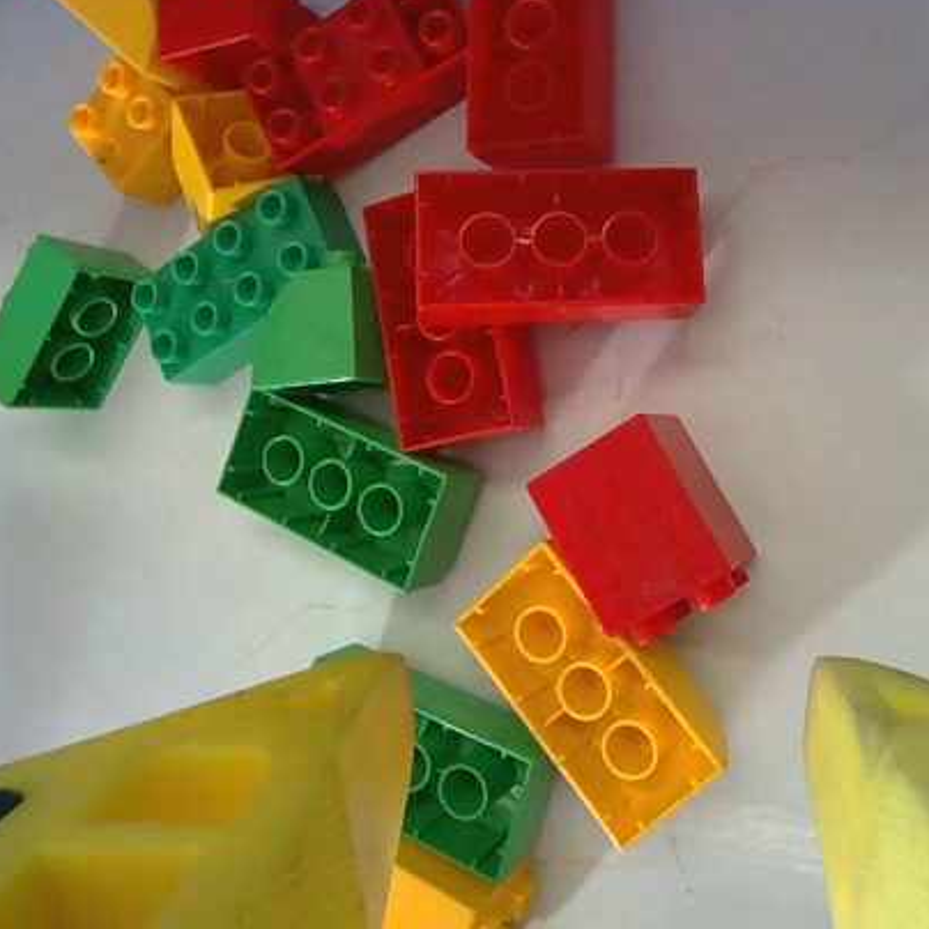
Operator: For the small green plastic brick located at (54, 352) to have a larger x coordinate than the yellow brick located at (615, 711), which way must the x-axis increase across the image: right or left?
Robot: left
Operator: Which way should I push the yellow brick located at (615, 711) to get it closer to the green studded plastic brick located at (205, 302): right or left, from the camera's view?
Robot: left
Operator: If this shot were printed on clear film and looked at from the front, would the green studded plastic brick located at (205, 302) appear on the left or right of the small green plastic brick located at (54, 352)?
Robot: right
